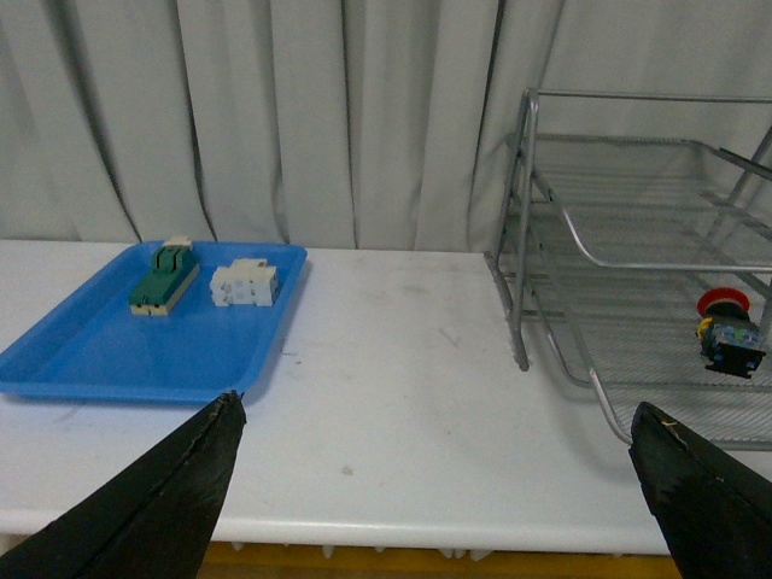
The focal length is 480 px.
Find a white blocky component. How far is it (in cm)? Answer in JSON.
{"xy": [244, 284], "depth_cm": 58.8}
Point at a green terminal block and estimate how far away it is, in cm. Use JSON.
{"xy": [164, 278], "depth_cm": 60.9}
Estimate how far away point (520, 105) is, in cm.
59.8
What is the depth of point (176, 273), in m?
0.61
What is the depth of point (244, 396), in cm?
47.3
